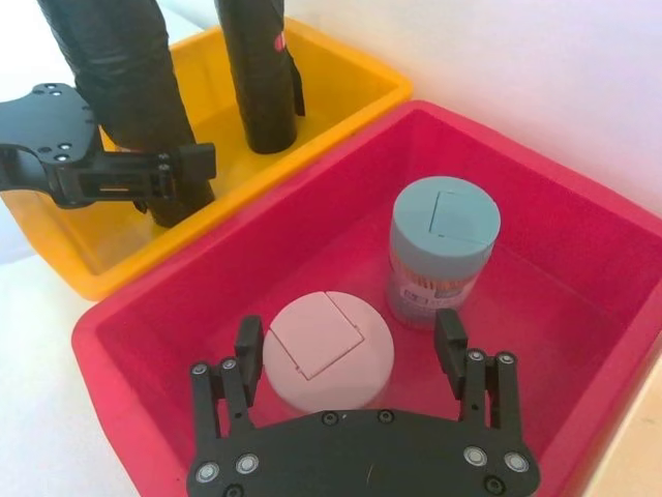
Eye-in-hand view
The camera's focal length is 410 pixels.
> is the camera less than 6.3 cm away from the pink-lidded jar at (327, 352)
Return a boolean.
false
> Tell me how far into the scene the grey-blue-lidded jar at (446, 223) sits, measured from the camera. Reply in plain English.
The distance between the lens and the grey-blue-lidded jar at (446, 223) is 18.0 cm.
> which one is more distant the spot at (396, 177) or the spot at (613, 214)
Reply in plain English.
Seen from the camera, of the spot at (396, 177) and the spot at (613, 214) the further one is the spot at (396, 177).
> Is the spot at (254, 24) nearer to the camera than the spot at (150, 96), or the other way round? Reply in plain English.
Looking at the spot at (150, 96) and the spot at (254, 24), the camera sits closer to the spot at (150, 96).
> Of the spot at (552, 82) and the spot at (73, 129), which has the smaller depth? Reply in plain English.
Of the spot at (552, 82) and the spot at (73, 129), the one in front from the camera's view is the spot at (73, 129).
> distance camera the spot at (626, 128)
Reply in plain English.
From where the picture was taken, the spot at (626, 128) is about 22.4 cm away.
